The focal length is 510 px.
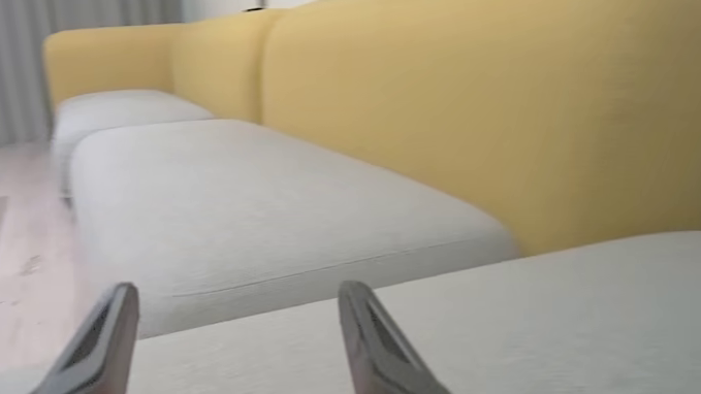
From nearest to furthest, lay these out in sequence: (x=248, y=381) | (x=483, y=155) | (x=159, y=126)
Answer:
(x=248, y=381)
(x=483, y=155)
(x=159, y=126)

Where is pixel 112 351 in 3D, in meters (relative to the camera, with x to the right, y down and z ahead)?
(-0.040, 0.026, 0.077)

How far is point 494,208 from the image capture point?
843mm

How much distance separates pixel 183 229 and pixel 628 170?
22.65 inches

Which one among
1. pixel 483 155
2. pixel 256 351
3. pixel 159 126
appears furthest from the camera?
pixel 159 126

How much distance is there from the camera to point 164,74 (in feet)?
8.630

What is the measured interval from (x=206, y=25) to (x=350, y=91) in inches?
47.10

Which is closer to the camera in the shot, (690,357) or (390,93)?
(690,357)

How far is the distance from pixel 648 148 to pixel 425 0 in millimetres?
458

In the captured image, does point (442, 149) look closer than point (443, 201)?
No

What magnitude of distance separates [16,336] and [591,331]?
1073 millimetres

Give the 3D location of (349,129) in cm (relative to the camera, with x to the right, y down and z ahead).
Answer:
(-0.7, -15.1, 119.5)

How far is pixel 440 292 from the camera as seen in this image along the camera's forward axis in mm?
455

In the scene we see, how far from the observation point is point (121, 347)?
0.082 metres

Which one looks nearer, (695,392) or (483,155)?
(695,392)

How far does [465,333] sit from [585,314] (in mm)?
104

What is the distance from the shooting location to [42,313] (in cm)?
105.4

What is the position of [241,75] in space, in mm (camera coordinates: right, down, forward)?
(-368, -409, 1719)

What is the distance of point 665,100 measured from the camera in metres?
0.714

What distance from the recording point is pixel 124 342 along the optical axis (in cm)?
8.3

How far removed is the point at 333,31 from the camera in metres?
1.228

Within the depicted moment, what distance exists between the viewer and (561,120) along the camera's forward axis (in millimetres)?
750

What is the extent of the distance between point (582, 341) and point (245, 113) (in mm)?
1507
